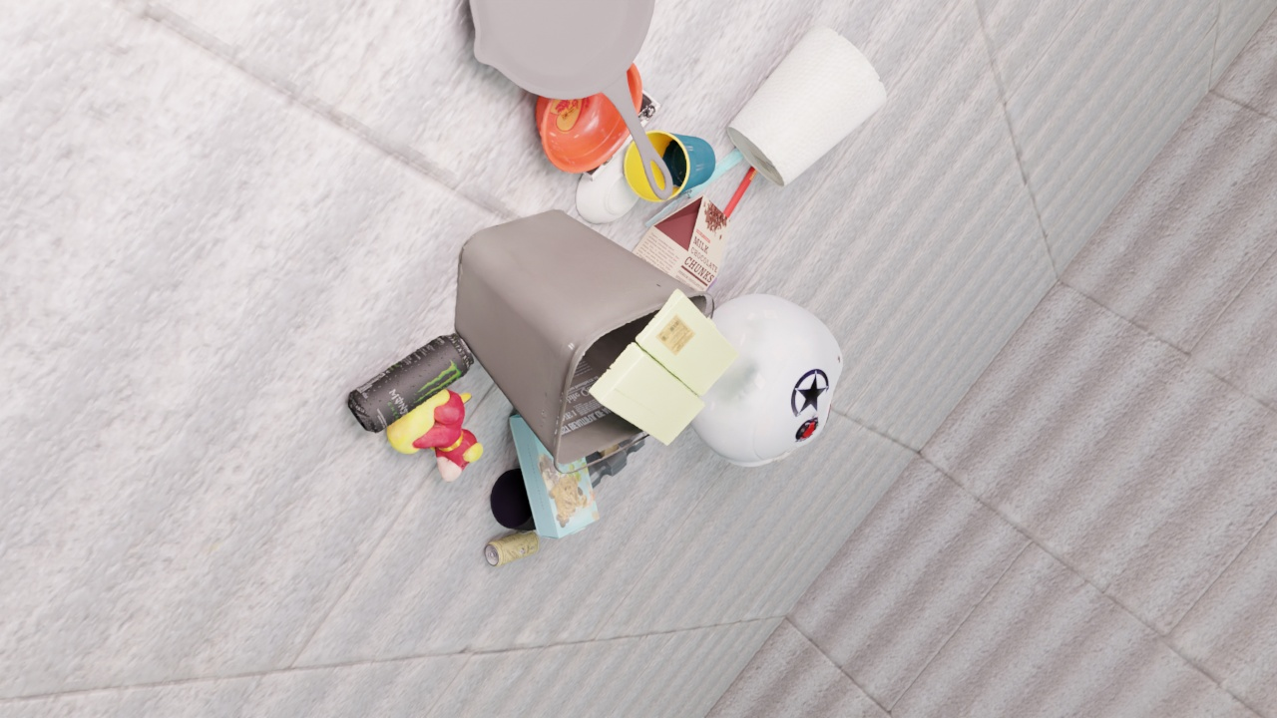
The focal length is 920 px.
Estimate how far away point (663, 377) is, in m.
0.935
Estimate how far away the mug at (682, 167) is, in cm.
105.7
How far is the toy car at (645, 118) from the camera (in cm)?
100.2
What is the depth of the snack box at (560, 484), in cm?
122.9
